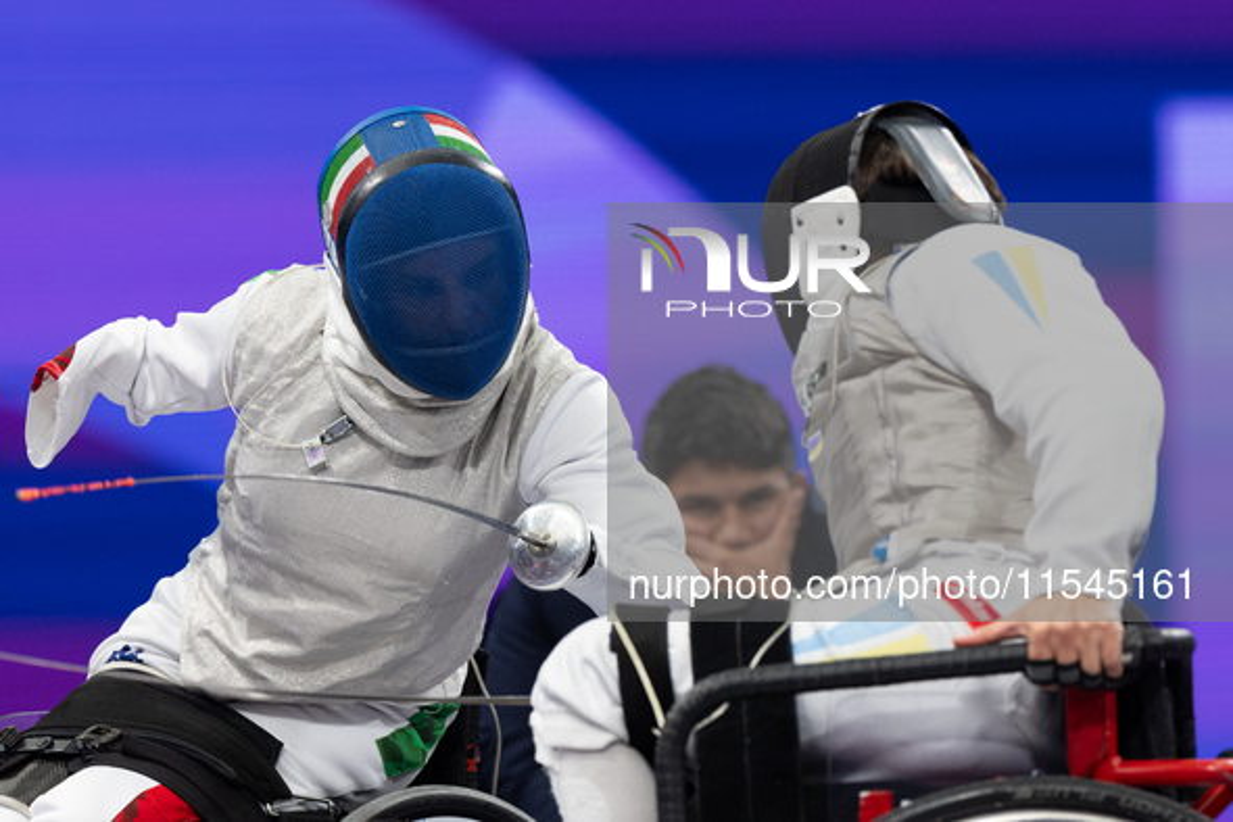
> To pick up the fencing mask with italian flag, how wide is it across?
0.20 meters.
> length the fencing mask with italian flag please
0.31 meters.
